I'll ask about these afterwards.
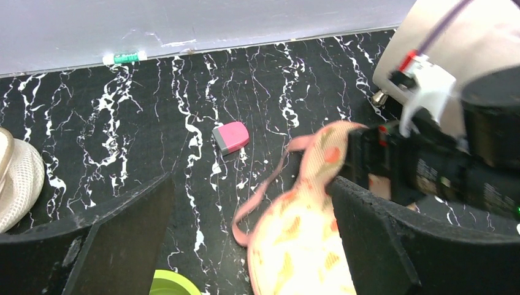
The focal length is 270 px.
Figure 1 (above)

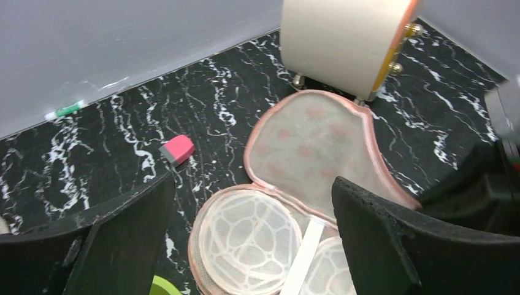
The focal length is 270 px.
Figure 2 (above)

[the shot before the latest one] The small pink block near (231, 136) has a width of 5.2 cm.
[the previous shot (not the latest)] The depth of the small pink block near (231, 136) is 42.2 cm.
